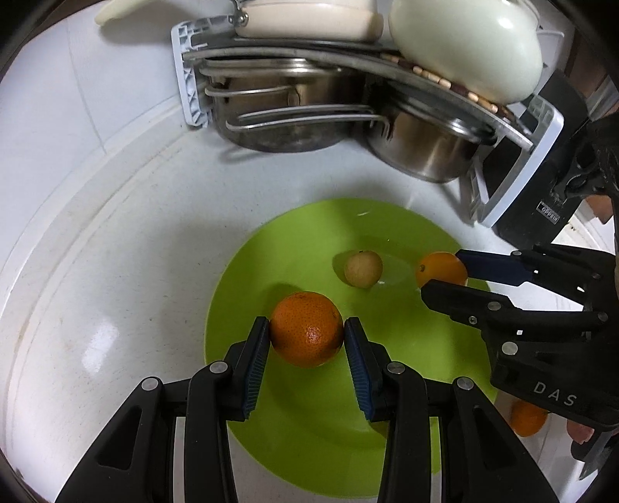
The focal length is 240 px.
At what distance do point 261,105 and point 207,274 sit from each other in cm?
16.2

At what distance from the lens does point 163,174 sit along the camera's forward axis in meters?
0.231

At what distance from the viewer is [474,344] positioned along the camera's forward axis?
0.470 feet

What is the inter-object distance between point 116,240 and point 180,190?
0.087 metres

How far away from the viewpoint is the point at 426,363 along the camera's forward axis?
14.4 cm

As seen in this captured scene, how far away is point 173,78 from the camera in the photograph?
209mm

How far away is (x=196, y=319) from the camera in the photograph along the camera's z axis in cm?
15.4

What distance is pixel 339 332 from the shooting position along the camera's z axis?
11.6cm

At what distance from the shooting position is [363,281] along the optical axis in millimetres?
159

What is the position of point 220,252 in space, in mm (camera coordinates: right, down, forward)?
(-70, -8, 184)

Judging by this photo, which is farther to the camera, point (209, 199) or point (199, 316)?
point (209, 199)

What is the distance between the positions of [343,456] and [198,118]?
393mm

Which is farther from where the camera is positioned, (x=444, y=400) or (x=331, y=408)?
(x=331, y=408)

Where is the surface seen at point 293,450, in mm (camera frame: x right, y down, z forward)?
(-8, 106, 104)

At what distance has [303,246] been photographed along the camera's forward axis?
0.177 meters

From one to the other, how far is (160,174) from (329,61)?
22.1 centimetres

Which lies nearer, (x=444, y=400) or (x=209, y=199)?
(x=444, y=400)

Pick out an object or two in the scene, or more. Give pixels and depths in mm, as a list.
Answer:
- green plate [239,293]: 149 mm
